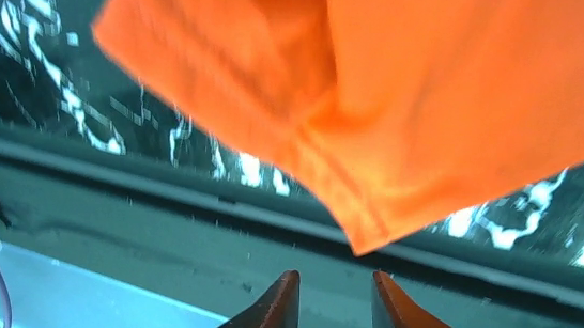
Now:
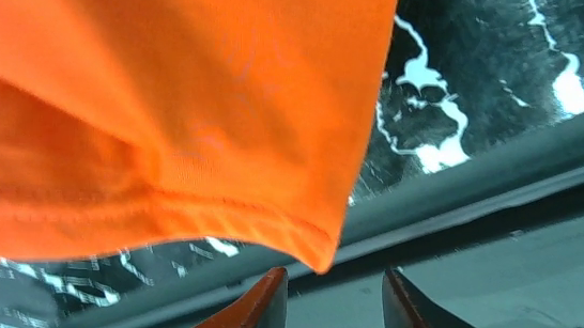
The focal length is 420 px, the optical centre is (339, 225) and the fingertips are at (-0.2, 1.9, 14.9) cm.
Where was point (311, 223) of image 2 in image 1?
[382, 221]
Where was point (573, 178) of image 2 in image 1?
[534, 287]
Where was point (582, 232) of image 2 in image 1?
[513, 321]
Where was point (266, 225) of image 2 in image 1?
[344, 197]
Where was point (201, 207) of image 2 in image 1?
[314, 156]
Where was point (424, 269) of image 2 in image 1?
[409, 287]
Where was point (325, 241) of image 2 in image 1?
[381, 237]
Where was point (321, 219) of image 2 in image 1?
[394, 224]
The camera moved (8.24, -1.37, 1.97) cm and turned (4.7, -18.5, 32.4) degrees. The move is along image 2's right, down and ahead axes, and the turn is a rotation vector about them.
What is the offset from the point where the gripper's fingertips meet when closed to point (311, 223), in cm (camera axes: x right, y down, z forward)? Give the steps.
Same point in image 1: (382, 221)
Lens distortion: small
Corrected for the turn = (382, 221) rotated by (-4.7, 18.5, -32.4) degrees = (521, 191)
Disparity in x = 521 - 311 = 210 px
Pixels from centre = 521 - 339 = 182 px
Depth = (focal length × move right - pixels from centre × move ahead) / disparity = (420 × 8.24 - 182 × 1.97) / 210 = (3460.8 - 358.54) / 210 = 3102.26 / 210 = 14.8 cm
Right of the camera = (x - centre x) × depth / focal length = (311 - 339) × 14.8 / 420 = -1.0 cm
Down from the camera = (y - centre y) × depth / focal length = (223 - 225) × 14.8 / 420 = -0.1 cm
Offset = (right, down, depth) - fingertips = (-1.0, -0.1, 14.8) - (-0.2, 1.9, 14.9) = (-0.8, -2.0, -0.1) cm
Would the fingertips close on that exact spot? maybe
